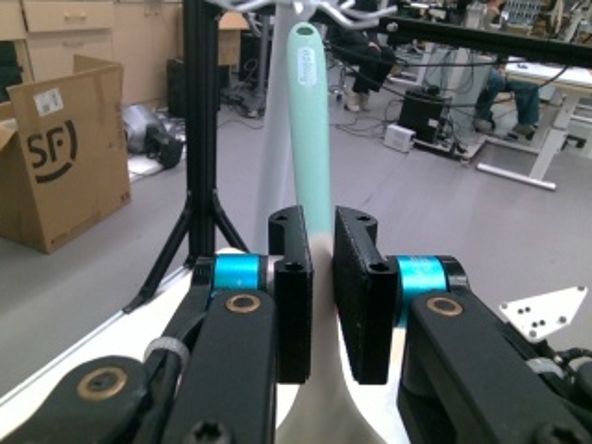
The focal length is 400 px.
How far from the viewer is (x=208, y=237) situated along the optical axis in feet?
4.88

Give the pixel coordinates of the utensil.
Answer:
(309, 119)

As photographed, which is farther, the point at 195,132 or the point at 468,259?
the point at 468,259

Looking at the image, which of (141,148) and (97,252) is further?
(141,148)

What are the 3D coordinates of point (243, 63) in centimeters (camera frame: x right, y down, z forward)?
(-51.6, -154.2, 389.2)

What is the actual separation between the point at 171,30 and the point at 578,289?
10.969 ft

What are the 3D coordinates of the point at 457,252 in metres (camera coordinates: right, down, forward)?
(0.830, 0.157, 2.096)

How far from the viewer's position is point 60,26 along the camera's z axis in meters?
2.25

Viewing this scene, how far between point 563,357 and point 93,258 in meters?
1.64

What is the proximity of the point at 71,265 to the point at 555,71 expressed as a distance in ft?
10.54

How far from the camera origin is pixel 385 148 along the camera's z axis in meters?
3.31

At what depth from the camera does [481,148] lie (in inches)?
140.70

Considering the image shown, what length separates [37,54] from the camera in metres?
2.19

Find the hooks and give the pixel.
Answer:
[332,8]

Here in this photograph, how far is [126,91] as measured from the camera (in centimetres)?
285.6

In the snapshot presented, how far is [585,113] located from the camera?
4.88 m

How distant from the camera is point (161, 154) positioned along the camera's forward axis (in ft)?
7.69

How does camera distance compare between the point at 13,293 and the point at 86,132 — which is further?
the point at 86,132

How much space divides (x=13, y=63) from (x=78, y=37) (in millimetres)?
408
